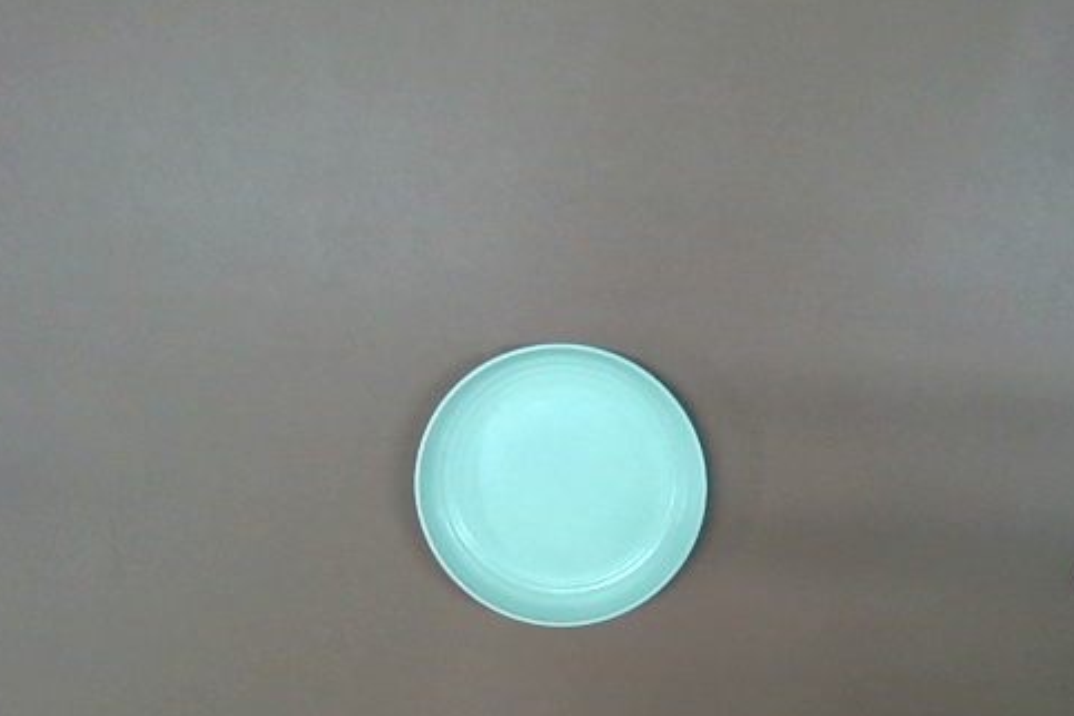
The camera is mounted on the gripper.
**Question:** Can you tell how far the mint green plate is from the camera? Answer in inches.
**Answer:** About 24.0 inches.

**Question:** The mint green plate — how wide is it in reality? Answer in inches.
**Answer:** About 7.8 inches.

